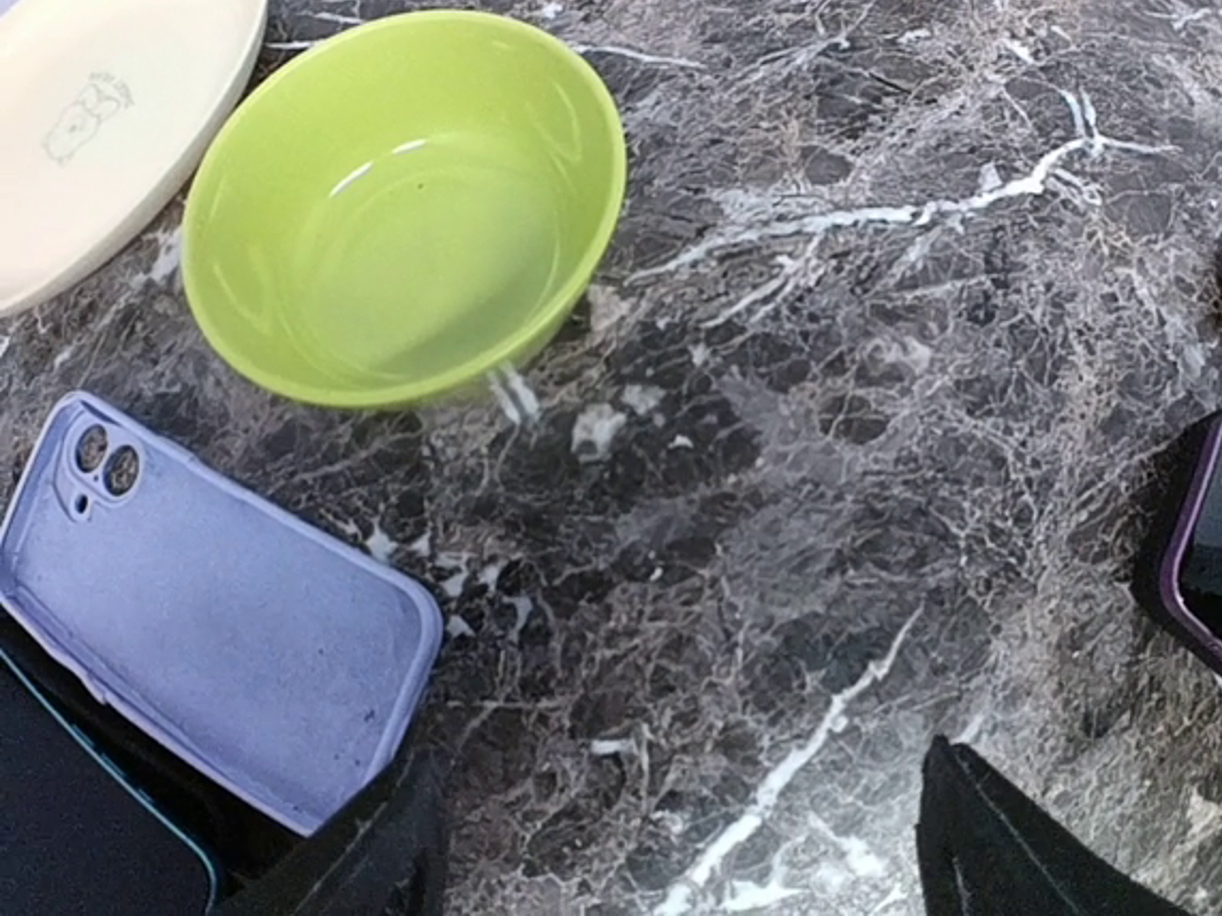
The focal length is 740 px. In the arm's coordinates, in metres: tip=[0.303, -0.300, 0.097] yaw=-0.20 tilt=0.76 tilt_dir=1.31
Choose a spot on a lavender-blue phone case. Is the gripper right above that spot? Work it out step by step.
Lavender-blue phone case: pixel (204, 630)
Going straight down, the gripper lands at: (664, 734)
Gap right in the image ≈ -0.127 m
Gap up in the image ≈ 0.020 m
Image right, in the arm's axes = (cos(yaw), sin(yaw)) = (cos(-0.20), sin(-0.20)) = (0.980, -0.199)
Image up, in the arm's axes = (-sin(yaw), cos(yaw)) = (0.199, 0.980)
Move = gap right × image right + gap up × image up = -0.127 × (0.980, -0.199) + 0.020 × (0.199, 0.980) = (-0.120, 0.045) m
Target = tip + move = (0.303, -0.300) + (-0.120, 0.045) = (0.183, -0.255) m
Distance to move = √((-0.120)² + 0.045²) = 0.128 m
Lined up (within 0.02 m)? 0.128 ≥ 0.02, so no
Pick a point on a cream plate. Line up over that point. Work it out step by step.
Cream plate: pixel (97, 82)
Going straight down, the gripper lands at: (664, 734)
Gap right in the image ≈ -0.239 m
Gap up in the image ≈ 0.228 m
Image right, in the arm's axes = (cos(yaw), sin(yaw)) = (cos(-0.20), sin(-0.20)) = (0.980, -0.199)
Image up, in the arm's axes = (-sin(yaw), cos(yaw)) = (0.199, 0.980)
Move = gap right × image right + gap up × image up = -0.239 × (0.980, -0.199) + 0.228 × (0.199, 0.980) = (-0.189, 0.271) m
Target = tip + move = (0.303, -0.300) + (-0.189, 0.271) = (0.114, -0.029) m
Distance to move = √((-0.189)² + 0.271²) = 0.330 m
Lined up before moving (within 0.02 m)? 0.330 ≥ 0.02, so no
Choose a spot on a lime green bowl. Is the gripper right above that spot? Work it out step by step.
Lime green bowl: pixel (396, 200)
Going straight down, the gripper lands at: (664, 734)
Gap right in the image ≈ -0.077 m
Gap up in the image ≈ 0.145 m
Image right, in the arm's axes = (cos(yaw), sin(yaw)) = (cos(-0.20), sin(-0.20)) = (0.980, -0.199)
Image up, in the arm's axes = (-sin(yaw), cos(yaw)) = (0.199, 0.980)
Move = gap right × image right + gap up × image up = -0.077 × (0.980, -0.199) + 0.145 × (0.199, 0.980) = (-0.047, 0.157) m
Target = tip + move = (0.303, -0.300) + (-0.047, 0.157) = (0.256, -0.143) m
Distance to move = √((-0.047)² + 0.157²) = 0.164 m
Lined up (within 0.02 m)? 0.164 ≥ 0.02, so no
